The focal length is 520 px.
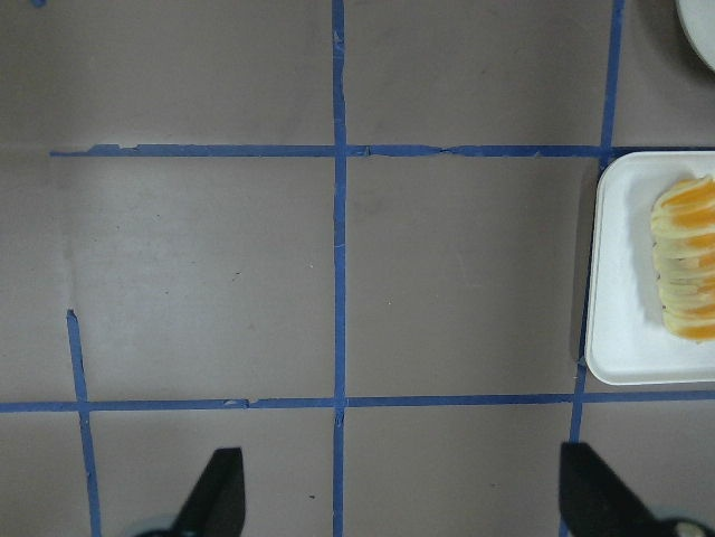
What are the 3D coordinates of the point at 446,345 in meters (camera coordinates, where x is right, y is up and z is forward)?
(0.084, -0.074, 0.503)

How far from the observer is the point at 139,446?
51.1 cm

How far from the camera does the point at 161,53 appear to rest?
1.418 ft

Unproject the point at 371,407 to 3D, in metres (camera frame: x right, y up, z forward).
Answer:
(0.011, -0.137, 0.513)

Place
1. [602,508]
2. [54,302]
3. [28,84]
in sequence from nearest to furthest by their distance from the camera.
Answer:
[602,508]
[28,84]
[54,302]

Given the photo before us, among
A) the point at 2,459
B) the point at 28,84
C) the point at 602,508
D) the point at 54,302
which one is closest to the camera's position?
the point at 602,508

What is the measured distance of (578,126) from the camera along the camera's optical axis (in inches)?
18.22

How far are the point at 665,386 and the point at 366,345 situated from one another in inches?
12.05

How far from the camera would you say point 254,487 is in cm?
52.7

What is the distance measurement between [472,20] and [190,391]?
421 millimetres

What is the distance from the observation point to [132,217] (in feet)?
1.514

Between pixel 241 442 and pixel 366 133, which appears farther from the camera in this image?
pixel 241 442

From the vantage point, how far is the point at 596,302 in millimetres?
497

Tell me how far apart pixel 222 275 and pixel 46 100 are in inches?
8.16

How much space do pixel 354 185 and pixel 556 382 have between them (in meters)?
0.279

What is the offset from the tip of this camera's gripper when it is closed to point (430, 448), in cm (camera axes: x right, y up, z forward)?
(6.0, -12.4, 36.6)

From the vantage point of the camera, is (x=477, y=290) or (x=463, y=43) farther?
(x=477, y=290)

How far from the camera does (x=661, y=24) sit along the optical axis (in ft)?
1.465

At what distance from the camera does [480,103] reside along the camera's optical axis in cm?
45.4

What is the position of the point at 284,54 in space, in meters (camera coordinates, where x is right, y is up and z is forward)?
(-0.064, 0.180, 0.438)

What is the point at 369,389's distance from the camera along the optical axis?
0.509 metres

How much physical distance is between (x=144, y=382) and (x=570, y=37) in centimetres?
49.6

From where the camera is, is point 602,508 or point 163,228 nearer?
point 602,508

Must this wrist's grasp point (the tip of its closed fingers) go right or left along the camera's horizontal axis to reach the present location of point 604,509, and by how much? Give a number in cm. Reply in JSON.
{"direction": "right", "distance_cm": 4.4}

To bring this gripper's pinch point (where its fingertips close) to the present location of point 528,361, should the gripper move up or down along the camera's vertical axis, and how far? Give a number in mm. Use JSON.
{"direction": "down", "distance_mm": 34}

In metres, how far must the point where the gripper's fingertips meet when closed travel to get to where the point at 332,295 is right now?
0.330

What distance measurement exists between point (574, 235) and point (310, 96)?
0.893 ft
